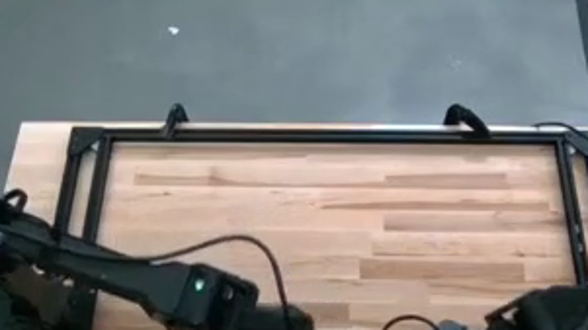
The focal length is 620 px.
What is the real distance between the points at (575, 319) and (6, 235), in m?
0.614
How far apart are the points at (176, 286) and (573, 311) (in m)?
0.437
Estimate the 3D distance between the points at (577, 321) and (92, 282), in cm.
52.8
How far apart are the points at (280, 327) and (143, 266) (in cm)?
15.8
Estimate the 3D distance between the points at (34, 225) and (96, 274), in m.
0.081
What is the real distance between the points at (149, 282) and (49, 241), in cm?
10.9
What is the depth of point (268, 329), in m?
0.666
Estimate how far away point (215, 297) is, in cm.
66.9
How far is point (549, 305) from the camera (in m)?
0.706
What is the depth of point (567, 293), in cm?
70.4
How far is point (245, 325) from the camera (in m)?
0.681
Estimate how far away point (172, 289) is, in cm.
65.2
